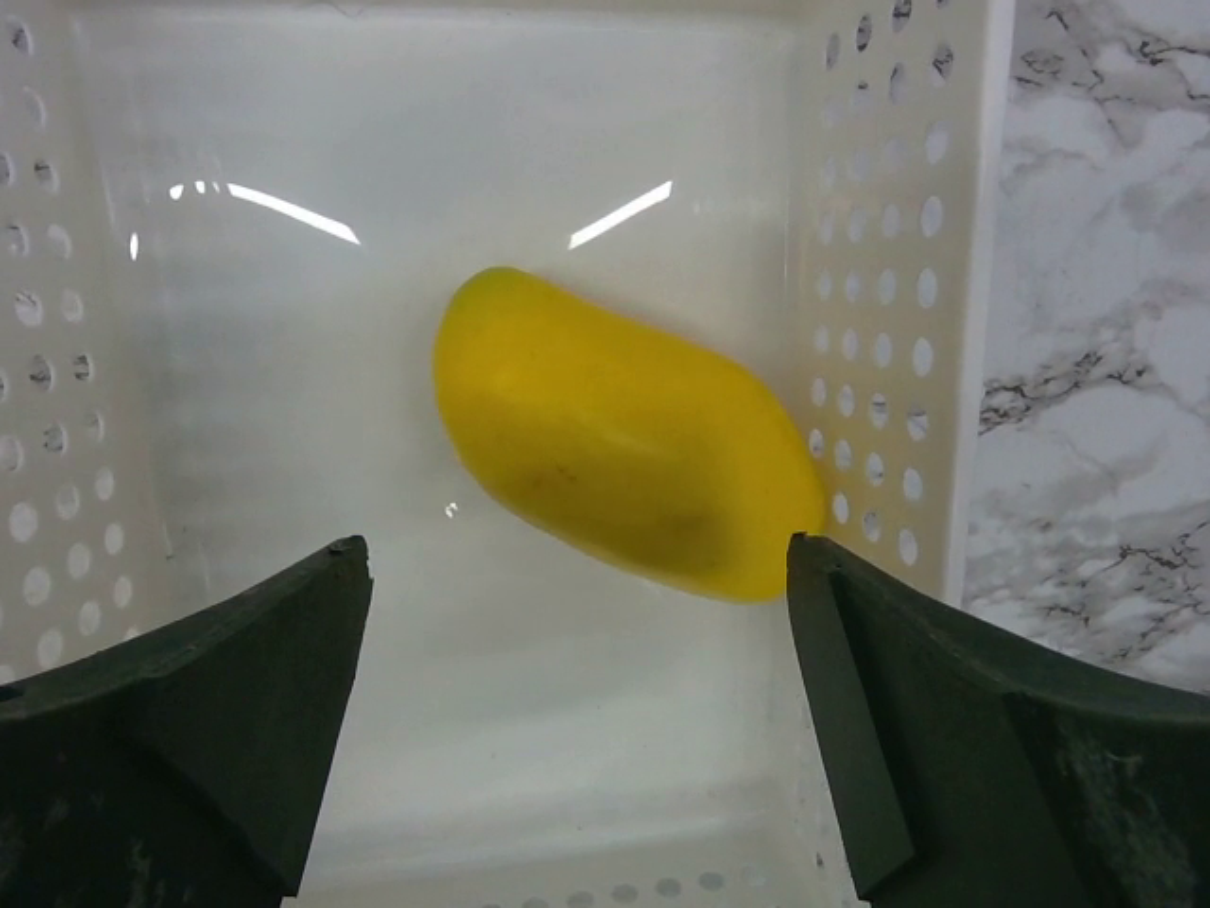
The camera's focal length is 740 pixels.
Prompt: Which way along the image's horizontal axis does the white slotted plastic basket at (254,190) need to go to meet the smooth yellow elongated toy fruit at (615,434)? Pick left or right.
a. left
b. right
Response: b

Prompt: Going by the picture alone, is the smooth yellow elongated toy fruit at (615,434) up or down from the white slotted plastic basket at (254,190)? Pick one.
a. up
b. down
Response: b

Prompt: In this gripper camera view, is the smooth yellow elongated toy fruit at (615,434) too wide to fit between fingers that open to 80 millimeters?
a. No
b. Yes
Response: a

